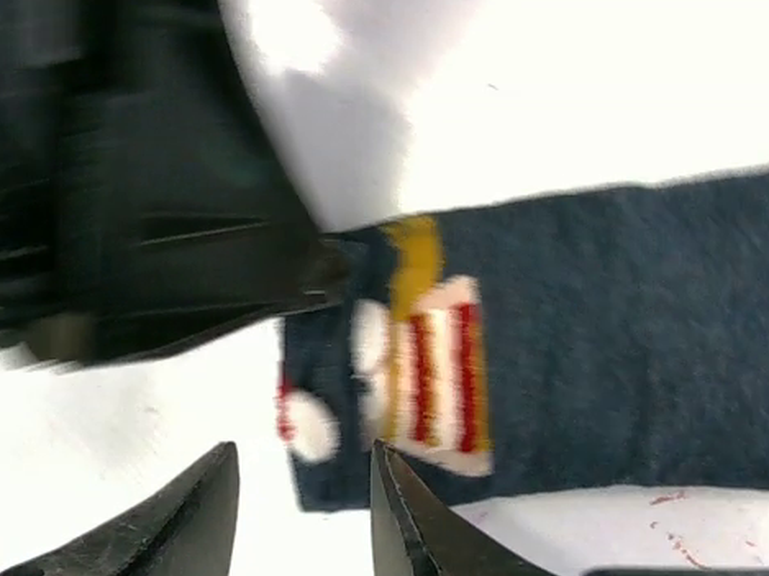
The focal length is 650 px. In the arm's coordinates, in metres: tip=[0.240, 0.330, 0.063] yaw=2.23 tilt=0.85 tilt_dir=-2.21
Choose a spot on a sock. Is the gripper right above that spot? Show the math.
Sock: at (630, 335)
Spot straight below the gripper: (342, 440)
Error right in the image ≈ 0.074 m
Error up in the image ≈ 0.029 m
Image right, in the arm's axes = (cos(yaw), sin(yaw)) = (cos(2.23), sin(2.23)) = (-0.612, 0.790)
Image up, in the arm's axes = (-sin(yaw), cos(yaw)) = (-0.790, -0.612)
Move = error right * image right + error up * image up = 0.074 * (-0.612, 0.790) + 0.029 * (-0.790, -0.612) = (-0.068, 0.041) m
Goal = tip + move = (0.240, 0.330) + (-0.068, 0.041) = (0.172, 0.371) m
Distance to move = sqrt((-0.068)^2 + 0.041^2) = 0.079 m
Lined up (within 0.02 m)? 0.079 >= 0.02, so no
